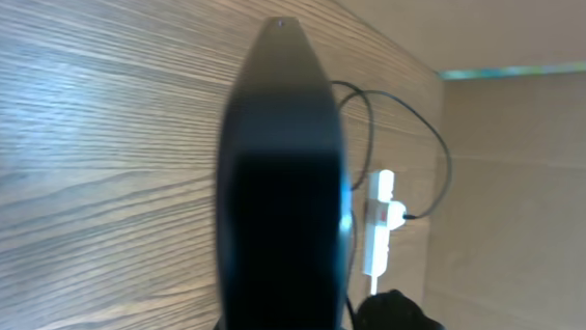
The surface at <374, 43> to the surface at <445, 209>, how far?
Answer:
Approx. 21.6 inches.
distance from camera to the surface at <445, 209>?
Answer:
Approx. 37.3 inches.
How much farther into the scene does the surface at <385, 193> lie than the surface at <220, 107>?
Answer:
Approx. 11.3 inches.
